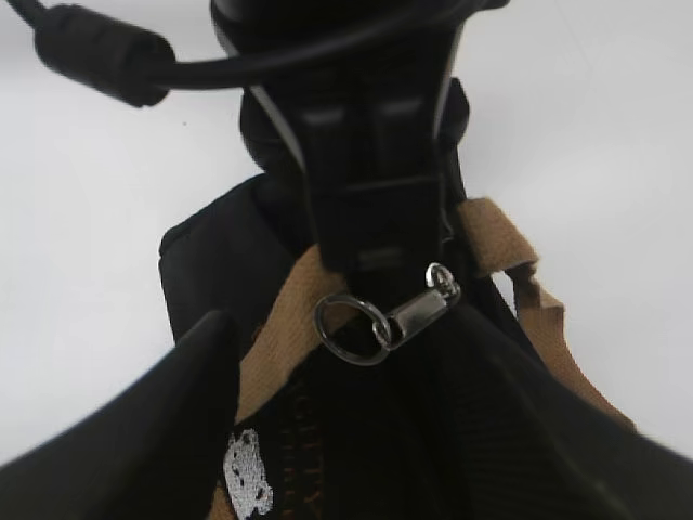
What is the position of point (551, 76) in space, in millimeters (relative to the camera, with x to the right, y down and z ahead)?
(147, -119, 388)

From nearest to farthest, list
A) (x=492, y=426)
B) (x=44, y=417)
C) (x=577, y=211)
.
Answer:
(x=492, y=426) < (x=44, y=417) < (x=577, y=211)

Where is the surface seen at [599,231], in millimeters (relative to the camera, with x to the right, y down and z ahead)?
(171, -6, 365)

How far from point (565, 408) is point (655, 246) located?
1.116 ft

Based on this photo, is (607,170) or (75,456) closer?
(75,456)

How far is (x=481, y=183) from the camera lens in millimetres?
359

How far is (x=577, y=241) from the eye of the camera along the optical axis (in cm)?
36.1

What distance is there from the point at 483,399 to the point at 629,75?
38.6 cm

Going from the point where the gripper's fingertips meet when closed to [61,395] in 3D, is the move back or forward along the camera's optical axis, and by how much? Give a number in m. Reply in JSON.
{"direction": "forward", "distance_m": 0.166}

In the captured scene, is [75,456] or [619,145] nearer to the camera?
[75,456]

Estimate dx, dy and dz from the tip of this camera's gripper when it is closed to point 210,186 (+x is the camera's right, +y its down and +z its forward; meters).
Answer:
(-0.085, -0.059, 0.210)

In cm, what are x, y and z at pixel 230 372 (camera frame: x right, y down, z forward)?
(-2.4, 2.7, 10.9)

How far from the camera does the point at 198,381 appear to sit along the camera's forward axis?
89 mm

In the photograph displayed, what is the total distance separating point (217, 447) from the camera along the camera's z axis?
0.102 metres

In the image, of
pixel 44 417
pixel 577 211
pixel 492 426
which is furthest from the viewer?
pixel 577 211

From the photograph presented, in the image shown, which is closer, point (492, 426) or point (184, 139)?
point (492, 426)

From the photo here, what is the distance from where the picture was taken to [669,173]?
38.3 centimetres

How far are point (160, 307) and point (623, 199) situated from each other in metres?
0.314

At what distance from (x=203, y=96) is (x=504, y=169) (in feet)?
0.676

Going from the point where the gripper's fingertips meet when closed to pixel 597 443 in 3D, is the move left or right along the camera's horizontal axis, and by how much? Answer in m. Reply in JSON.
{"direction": "right", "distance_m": 0.034}

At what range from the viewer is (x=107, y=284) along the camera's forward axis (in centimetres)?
30.5

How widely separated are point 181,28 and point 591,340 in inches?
13.25

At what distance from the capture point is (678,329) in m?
0.357

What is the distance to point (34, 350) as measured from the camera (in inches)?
11.42

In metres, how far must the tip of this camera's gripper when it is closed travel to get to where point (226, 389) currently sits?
0.027

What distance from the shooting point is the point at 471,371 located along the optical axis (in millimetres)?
101

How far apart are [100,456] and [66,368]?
25.8 cm
